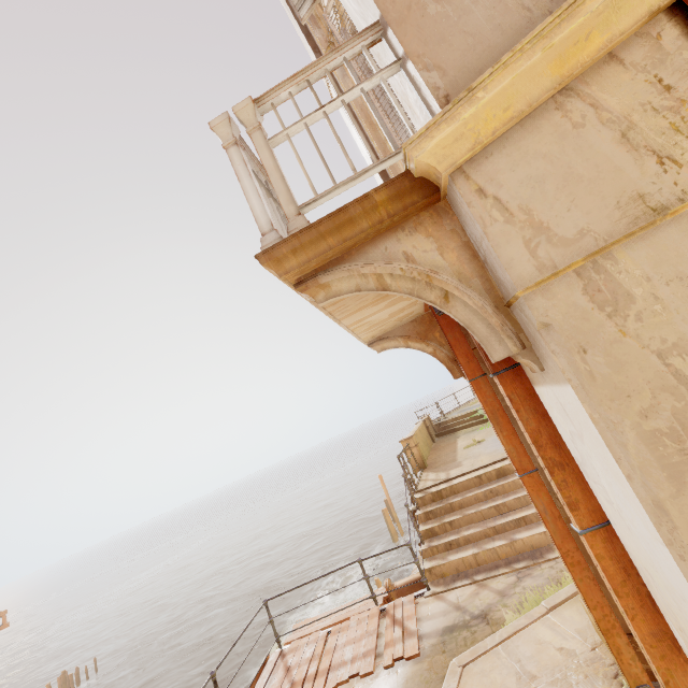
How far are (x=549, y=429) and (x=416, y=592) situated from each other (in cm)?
648

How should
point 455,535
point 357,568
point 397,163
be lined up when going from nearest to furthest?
point 397,163
point 455,535
point 357,568

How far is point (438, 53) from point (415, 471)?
35.2ft

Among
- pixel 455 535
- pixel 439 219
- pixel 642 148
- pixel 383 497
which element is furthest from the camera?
pixel 383 497

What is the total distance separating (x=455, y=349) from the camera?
3.89m

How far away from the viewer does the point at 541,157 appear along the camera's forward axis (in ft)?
5.18

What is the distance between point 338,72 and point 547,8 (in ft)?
13.6

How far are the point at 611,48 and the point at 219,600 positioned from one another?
46.7 metres

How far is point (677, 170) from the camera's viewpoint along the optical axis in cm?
134

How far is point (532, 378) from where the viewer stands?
2062 millimetres

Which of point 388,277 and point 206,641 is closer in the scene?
point 388,277

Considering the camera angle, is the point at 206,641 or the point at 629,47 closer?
the point at 629,47

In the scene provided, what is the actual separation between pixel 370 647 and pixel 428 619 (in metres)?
1.10

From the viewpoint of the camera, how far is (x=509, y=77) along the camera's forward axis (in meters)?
1.52

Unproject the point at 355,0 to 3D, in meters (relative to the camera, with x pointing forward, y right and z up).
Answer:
(2.44, 0.08, 2.43)

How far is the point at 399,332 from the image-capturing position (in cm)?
476

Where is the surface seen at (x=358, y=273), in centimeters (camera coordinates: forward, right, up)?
(207, 9, 42)

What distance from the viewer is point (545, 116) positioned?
1.57 meters

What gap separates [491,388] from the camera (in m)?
3.75

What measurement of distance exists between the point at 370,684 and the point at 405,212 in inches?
263

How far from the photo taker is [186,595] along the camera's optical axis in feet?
143

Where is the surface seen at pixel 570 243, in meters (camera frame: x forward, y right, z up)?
(1.53, 1.01, 0.45)
